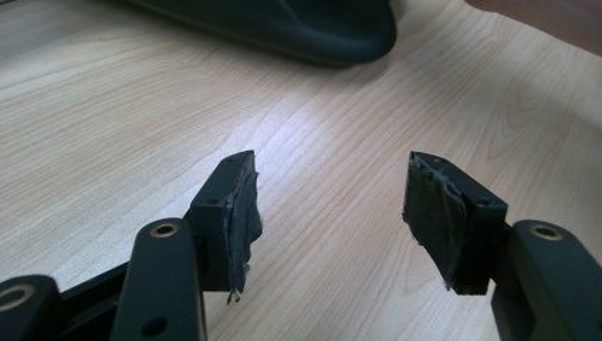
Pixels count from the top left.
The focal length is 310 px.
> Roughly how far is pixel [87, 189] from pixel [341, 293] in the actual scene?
0.131 m
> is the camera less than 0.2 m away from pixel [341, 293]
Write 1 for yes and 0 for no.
1
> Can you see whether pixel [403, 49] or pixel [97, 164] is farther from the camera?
Pixel [403, 49]
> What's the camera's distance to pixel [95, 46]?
0.172 m
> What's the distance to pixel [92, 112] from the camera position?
0.156 m
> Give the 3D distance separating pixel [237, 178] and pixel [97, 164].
0.101 m
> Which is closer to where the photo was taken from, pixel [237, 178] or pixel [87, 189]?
Pixel [237, 178]
